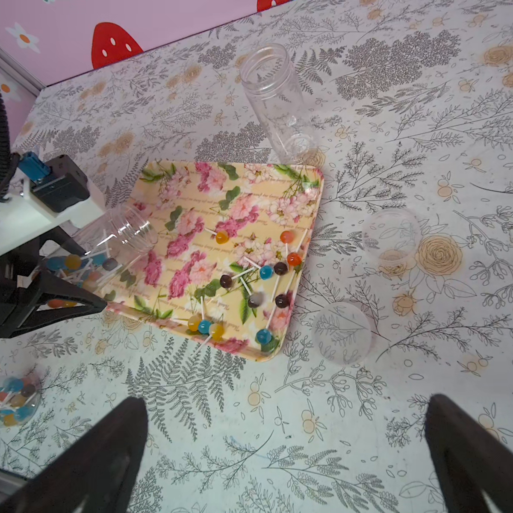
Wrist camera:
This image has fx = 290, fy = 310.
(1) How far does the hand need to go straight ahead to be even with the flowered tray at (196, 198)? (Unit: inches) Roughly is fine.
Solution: 13 inches
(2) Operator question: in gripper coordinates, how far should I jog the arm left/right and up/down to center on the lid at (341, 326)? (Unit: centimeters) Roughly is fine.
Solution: Right: 5 centimeters, down: 10 centimeters
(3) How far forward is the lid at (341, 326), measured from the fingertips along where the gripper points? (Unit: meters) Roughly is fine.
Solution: 0.16 meters
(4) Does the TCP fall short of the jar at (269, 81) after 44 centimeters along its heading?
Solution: Nope
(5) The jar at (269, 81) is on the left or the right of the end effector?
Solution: Left
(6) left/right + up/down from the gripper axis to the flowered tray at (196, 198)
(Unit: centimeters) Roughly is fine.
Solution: Left: 13 centimeters, down: 3 centimeters
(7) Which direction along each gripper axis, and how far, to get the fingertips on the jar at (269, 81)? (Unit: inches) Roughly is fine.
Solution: Left: 1 inch, up: 4 inches, forward: 10 inches
